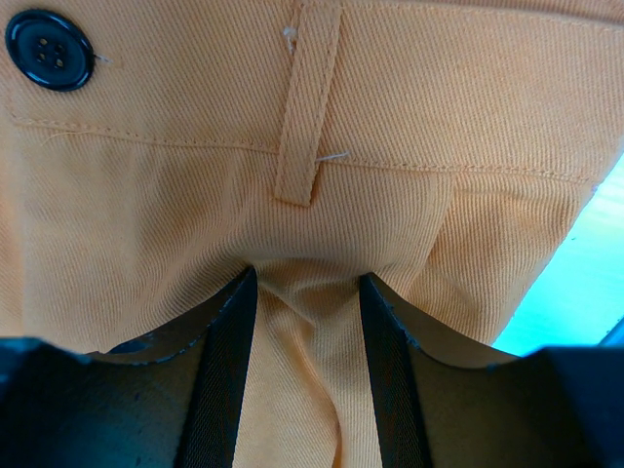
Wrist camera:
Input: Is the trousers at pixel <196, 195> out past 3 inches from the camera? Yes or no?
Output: yes
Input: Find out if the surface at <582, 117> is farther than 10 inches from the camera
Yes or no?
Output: no
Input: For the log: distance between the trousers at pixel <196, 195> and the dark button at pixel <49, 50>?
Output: roughly 2.4 inches
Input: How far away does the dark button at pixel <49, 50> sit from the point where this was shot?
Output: roughly 4.6 inches
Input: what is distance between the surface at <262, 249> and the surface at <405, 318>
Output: roughly 2.3 inches
